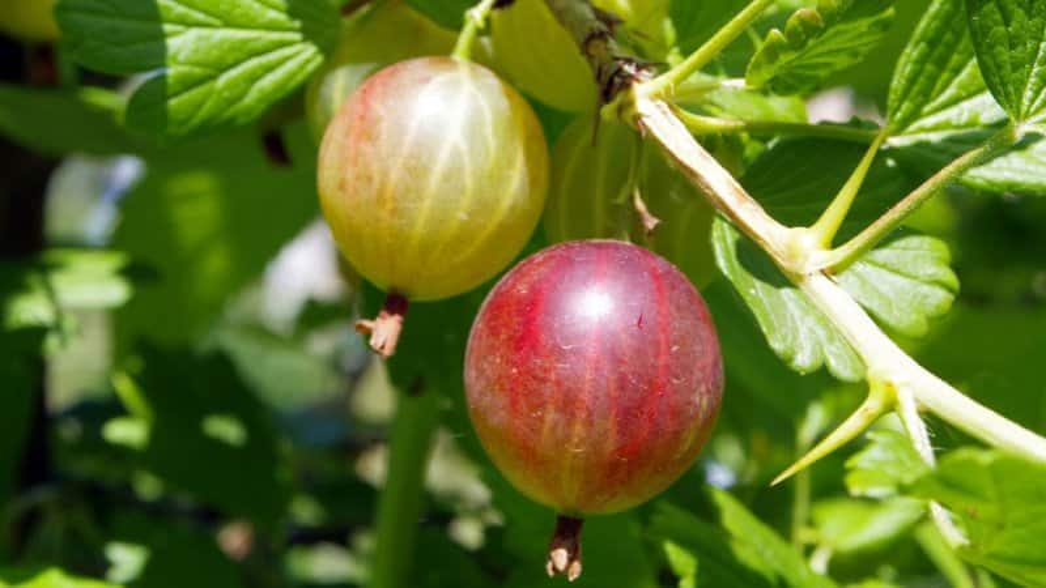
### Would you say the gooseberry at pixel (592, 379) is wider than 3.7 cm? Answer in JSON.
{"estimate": false}

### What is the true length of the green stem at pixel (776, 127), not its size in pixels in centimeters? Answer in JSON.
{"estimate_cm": 1.7}

